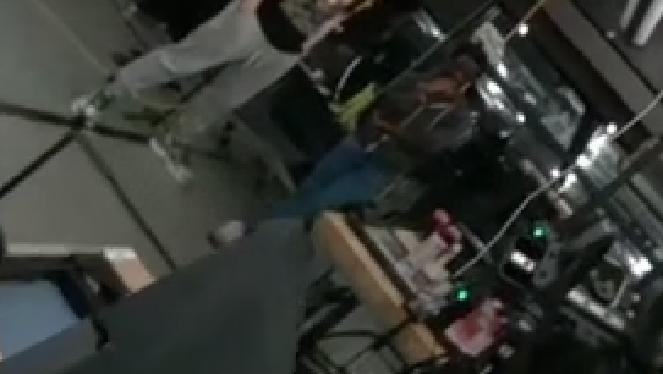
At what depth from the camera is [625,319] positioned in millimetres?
703

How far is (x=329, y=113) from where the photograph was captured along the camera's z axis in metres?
4.511

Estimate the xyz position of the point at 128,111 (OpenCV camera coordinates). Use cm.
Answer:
(-95.7, -37.9, 406.4)

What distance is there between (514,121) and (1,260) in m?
3.905

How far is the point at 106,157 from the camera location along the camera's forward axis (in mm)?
3614

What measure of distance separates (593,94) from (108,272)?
12.995ft

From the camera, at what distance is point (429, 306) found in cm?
213.4

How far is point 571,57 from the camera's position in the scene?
175.76 inches

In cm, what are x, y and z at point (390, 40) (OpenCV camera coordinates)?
(34.9, -85.3, 457.0)

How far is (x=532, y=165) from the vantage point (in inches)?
171.45

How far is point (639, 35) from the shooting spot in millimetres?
4110

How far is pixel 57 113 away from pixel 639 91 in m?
3.032

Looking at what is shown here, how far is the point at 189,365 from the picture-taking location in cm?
7.8

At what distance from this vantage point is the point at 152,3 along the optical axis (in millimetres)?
4903

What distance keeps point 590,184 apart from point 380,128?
4.511 ft

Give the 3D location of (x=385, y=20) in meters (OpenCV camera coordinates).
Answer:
(0.323, -0.977, 4.613)

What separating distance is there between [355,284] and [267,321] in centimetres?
195.6
